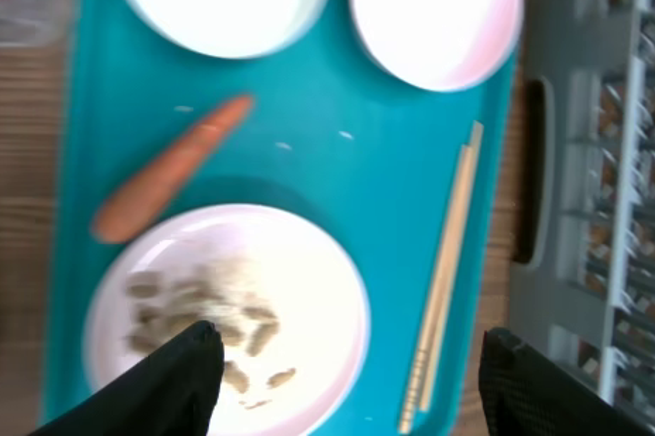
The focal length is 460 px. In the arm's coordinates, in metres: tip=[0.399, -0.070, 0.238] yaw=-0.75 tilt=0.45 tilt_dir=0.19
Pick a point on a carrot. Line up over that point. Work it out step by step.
Carrot: at (143, 196)
Spot straight below the gripper: (257, 198)
Gap right in the image ~ -0.071 m
Gap up in the image ~ 0.005 m
Image right, in the arm's axes = (cos(yaw), sin(yaw)) = (cos(-0.75), sin(-0.75)) = (0.732, -0.682)
Image up, in the arm's axes = (-sin(yaw), cos(yaw)) = (0.682, 0.732)
Move = gap right * image right + gap up * image up = -0.071 * (0.732, -0.682) + 0.005 * (0.682, 0.732) = (-0.049, 0.052) m
Goal = tip + move = (0.399, -0.070) + (-0.049, 0.052) = (0.350, -0.018) m
Length of the move = sqrt((-0.049)**2 + 0.052**2) = 0.071 m
Lined up before moving (within 0.02 m)? 0.071 >= 0.02, so no
